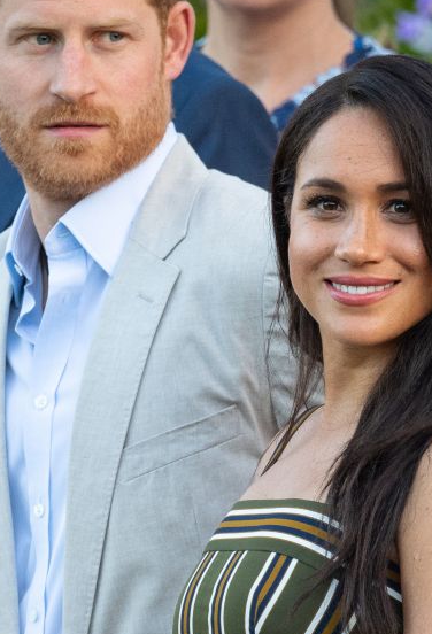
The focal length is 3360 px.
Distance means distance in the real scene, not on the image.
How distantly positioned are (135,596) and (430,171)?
896mm

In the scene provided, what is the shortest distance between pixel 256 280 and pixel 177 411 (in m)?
0.28

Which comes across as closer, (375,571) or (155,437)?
(375,571)

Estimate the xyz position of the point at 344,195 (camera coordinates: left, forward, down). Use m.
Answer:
(-0.17, 4.36, -0.16)

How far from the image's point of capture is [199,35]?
11509 millimetres

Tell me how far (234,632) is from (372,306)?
47 cm

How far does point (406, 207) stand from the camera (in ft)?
14.2

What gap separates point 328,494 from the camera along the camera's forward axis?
13.8 feet

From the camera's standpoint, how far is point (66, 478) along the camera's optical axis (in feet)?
16.3

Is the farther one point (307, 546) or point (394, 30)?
point (394, 30)

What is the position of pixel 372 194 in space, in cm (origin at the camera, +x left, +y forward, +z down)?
(-20, 429, -16)

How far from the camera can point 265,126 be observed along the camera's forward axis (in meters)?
6.26

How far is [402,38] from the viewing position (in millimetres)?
11682

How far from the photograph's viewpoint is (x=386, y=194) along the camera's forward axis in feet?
14.1

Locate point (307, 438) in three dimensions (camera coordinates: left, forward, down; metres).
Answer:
(-0.12, 4.58, 0.16)

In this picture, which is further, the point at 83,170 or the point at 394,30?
the point at 394,30

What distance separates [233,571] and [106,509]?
2.05ft

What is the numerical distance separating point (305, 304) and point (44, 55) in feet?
2.47

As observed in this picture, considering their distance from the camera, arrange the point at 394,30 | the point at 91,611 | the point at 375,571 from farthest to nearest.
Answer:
the point at 394,30
the point at 91,611
the point at 375,571

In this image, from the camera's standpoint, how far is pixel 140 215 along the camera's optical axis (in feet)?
17.0

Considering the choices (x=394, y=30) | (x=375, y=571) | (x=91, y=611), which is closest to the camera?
(x=375, y=571)

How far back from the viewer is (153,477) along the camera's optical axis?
4.82 meters

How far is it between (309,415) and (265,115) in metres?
1.68
